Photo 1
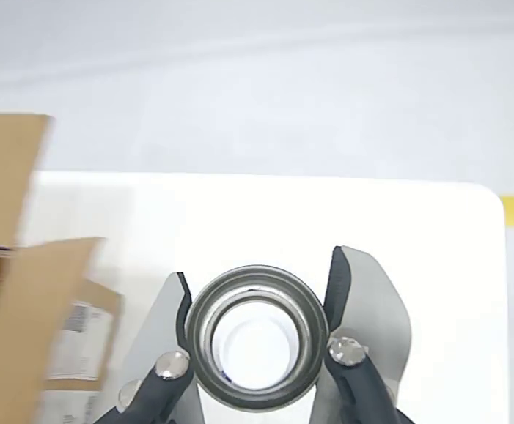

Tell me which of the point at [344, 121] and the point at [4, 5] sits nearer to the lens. point at [344, 121]
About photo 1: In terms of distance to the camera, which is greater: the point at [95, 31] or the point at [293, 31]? point at [95, 31]
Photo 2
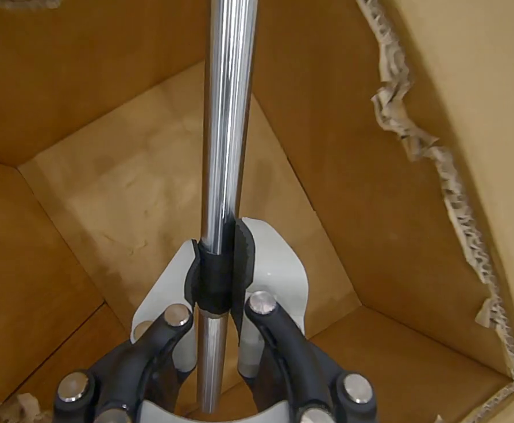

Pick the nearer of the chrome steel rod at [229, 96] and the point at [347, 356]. chrome steel rod at [229, 96]
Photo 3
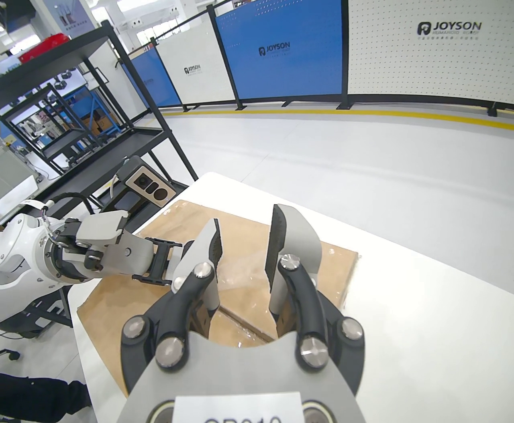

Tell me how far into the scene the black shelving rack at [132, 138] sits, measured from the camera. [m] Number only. 0.87
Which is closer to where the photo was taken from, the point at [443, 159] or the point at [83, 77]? point at [443, 159]
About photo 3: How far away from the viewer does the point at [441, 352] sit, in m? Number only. 0.24
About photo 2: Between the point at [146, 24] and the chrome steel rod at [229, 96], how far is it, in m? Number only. 0.12
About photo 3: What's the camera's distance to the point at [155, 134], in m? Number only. 0.80
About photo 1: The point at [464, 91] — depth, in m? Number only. 1.12
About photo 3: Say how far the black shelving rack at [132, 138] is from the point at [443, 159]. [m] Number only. 1.79
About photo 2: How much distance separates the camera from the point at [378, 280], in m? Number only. 0.25
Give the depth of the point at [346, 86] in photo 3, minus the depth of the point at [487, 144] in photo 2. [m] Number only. 1.63
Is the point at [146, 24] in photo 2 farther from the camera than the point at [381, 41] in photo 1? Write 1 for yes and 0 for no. 0
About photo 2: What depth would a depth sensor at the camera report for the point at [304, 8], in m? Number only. 0.16
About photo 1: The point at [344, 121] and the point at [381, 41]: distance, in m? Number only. 0.36
